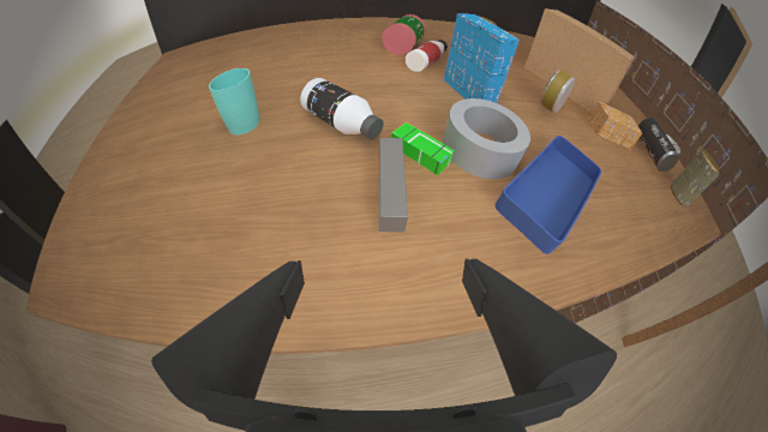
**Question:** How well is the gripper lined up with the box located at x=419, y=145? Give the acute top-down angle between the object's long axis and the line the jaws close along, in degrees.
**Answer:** 42°.

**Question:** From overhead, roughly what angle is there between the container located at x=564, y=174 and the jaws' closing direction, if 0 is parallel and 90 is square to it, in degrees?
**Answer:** 40°.

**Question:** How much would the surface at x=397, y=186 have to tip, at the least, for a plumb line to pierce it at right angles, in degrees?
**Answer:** 0°.

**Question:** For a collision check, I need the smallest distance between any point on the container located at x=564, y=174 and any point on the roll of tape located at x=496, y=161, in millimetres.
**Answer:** 13 millimetres.

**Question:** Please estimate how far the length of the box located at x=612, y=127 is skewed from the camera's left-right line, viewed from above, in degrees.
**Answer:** 10°.

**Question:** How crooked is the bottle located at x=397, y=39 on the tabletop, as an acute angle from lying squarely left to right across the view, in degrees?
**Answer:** 69°.

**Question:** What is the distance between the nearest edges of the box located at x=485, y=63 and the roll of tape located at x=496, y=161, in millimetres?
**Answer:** 37 millimetres.

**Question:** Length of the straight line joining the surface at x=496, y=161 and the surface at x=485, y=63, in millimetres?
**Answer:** 173 millimetres.

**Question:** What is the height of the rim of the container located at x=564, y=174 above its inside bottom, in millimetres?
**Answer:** 26 millimetres.

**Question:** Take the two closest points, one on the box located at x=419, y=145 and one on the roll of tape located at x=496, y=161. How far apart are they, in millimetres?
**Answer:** 5 millimetres.

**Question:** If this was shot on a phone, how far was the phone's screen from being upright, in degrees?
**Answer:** 57°.

